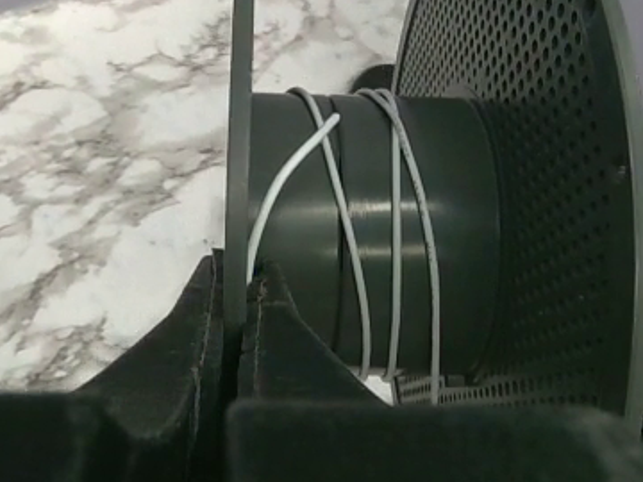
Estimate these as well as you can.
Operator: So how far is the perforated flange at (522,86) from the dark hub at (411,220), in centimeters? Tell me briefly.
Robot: Just about 3.9 centimetres.
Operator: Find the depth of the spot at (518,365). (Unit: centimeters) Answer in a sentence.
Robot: Its depth is about 15.5 centimetres.
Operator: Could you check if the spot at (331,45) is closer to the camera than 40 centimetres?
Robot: nope
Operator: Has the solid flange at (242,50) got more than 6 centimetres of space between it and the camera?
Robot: yep
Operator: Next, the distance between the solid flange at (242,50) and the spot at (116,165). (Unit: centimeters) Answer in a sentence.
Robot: I'd say 51.3 centimetres.
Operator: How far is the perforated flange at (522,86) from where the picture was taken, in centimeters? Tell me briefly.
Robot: Somewhere near 15.4 centimetres.
